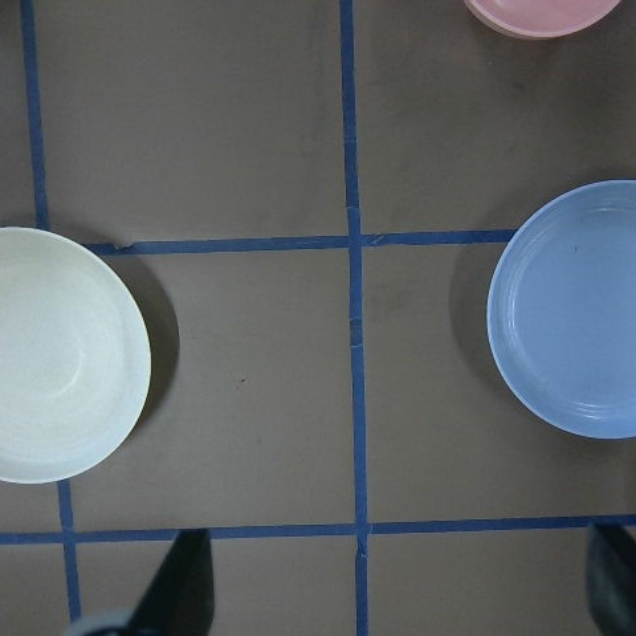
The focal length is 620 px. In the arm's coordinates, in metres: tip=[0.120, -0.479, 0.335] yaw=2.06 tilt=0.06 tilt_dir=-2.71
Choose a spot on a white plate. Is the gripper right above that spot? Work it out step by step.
White plate: at (31, 353)
Where the gripper would land: (364, 366)
Gap right in the image ≈ -0.269 m
Gap up in the image ≈ 0.018 m
Image right, in the arm's axes = (cos(yaw), sin(yaw)) = (cos(2.06), sin(2.06)) = (-0.470, 0.883)
Image up, in the arm's axes = (-sin(yaw), cos(yaw)) = (-0.883, -0.470)
Move = gap right × image right + gap up × image up = -0.269 × (-0.470, 0.883) + 0.018 × (-0.883, -0.470) = (0.111, -0.246) m
Target = tip + move = (0.120, -0.479) + (0.111, -0.246) = (0.231, -0.725) m
Length of the move = √(0.111² + (-0.246)²) = 0.270 m
Lined up (within 0.02 m)? 0.270 ≥ 0.02, so no
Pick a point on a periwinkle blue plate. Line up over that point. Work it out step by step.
Periwinkle blue plate: at (615, 309)
Where the gripper would land: (364, 366)
Gap right in the image ≈ 0.201 m
Gap up in the image ≈ 0.042 m
Image right, in the arm's axes = (cos(yaw), sin(yaw)) = (cos(2.06), sin(2.06)) = (-0.470, 0.883)
Image up, in the arm's axes = (-sin(yaw), cos(yaw)) = (-0.883, -0.470)
Move = gap right × image right + gap up × image up = 0.201 × (-0.470, 0.883) + 0.042 × (-0.883, -0.470) = (-0.132, 0.158) m
Target = tip + move = (0.120, -0.479) + (-0.132, 0.158) = (-0.012, -0.321) m
Length of the move = √((-0.132)² + 0.158²) = 0.206 m
Lined up before moving (within 0.02 m)? 0.206 ≥ 0.02, so no
